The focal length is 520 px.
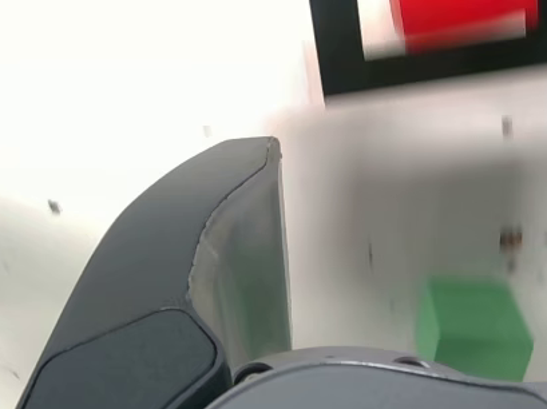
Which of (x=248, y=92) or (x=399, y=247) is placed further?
(x=399, y=247)

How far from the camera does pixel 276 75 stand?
213 millimetres

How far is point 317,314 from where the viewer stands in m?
0.270

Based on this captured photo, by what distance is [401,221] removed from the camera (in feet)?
0.786

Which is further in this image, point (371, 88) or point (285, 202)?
point (285, 202)

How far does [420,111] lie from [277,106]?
0.194ft

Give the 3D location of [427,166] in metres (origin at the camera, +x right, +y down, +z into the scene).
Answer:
(0.067, -0.017, 0.225)

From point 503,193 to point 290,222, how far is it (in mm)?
95

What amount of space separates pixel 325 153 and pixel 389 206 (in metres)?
0.039

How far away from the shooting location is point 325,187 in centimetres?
23.5

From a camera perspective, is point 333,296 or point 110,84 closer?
point 110,84

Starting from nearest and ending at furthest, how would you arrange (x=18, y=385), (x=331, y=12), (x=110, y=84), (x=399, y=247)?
(x=331, y=12), (x=110, y=84), (x=399, y=247), (x=18, y=385)

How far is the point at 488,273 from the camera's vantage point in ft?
0.814

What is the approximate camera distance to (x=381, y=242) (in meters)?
0.246

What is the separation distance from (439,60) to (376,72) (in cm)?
2.5

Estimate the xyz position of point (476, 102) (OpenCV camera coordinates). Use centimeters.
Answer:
(8.2, -4.1, 21.0)

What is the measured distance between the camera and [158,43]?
0.212 meters

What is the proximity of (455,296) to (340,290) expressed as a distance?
5.4 centimetres

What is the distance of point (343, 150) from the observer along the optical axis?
0.742 ft

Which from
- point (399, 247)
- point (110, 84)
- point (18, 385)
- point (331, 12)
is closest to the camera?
point (331, 12)

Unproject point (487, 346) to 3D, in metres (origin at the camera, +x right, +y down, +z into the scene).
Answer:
(0.089, 0.059, 0.219)

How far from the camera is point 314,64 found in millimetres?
209

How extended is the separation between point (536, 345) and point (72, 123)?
0.251 metres
